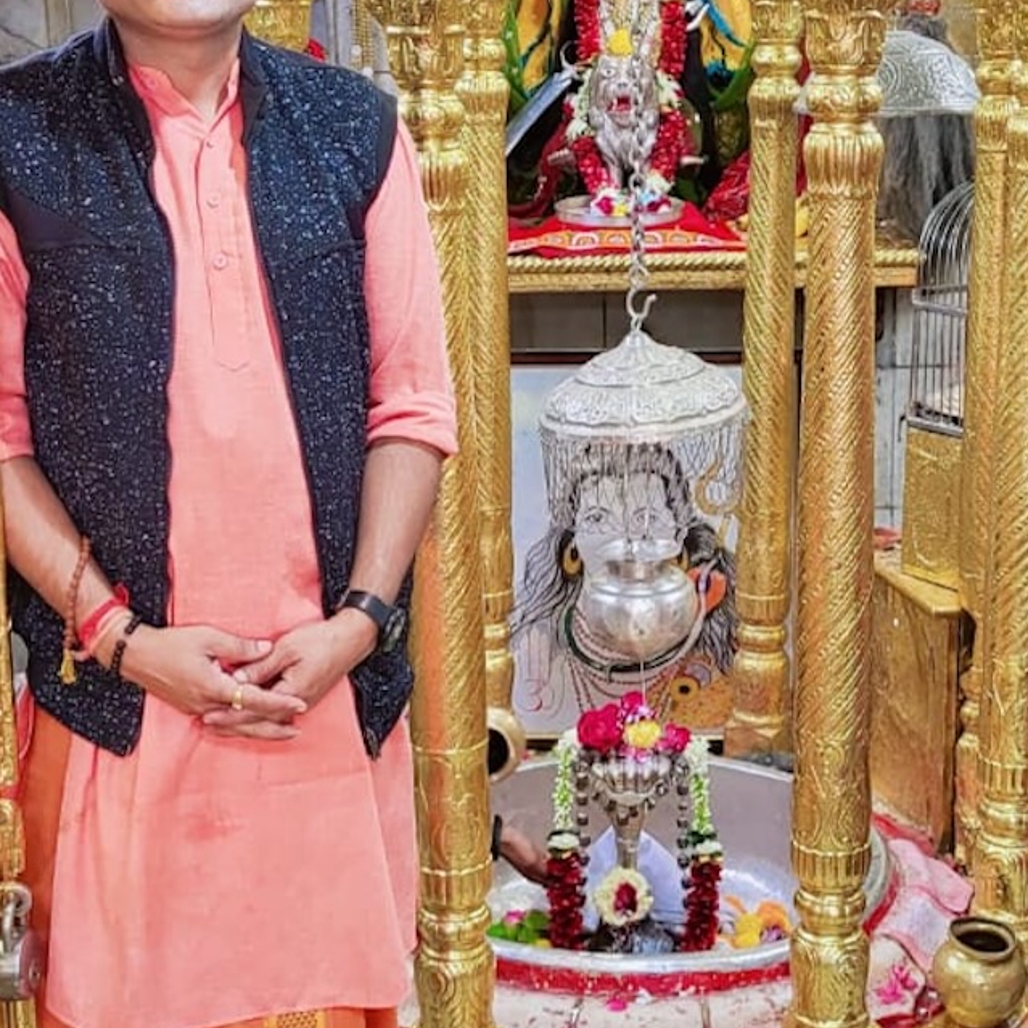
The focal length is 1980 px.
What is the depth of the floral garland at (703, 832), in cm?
355.9
